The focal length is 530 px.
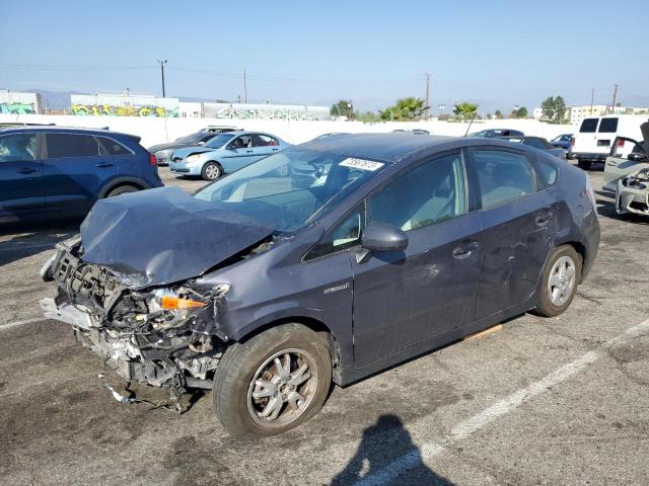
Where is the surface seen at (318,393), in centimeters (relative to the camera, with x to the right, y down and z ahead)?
(-3, 93, 325)

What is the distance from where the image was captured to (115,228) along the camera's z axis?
11.2 ft

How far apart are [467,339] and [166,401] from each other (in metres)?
2.50

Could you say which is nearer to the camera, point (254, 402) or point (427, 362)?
point (254, 402)

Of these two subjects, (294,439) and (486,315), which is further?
(486,315)

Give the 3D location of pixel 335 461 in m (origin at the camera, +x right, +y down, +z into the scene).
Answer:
(0.06, 1.21, 2.92)

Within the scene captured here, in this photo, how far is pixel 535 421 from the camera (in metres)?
3.29

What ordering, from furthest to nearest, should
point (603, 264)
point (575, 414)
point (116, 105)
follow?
1. point (116, 105)
2. point (603, 264)
3. point (575, 414)

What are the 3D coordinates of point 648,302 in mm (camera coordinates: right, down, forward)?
(3324, 609, 5402)

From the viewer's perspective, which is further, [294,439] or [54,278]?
[54,278]

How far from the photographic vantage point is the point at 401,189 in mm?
3496

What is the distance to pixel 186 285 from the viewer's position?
113 inches

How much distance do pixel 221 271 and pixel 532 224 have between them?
8.63 ft

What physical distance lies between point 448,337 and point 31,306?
4020mm

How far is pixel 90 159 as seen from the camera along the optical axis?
8.52 m

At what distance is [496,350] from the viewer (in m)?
4.29

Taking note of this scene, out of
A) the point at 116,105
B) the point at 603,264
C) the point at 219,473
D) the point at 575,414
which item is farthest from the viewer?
the point at 116,105

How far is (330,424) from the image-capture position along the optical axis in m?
3.25

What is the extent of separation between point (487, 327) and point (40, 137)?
7296 mm

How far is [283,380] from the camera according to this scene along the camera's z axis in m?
3.10

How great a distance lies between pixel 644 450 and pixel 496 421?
31.7 inches

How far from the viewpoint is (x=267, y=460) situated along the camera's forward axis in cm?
292

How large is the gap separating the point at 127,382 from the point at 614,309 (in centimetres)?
452
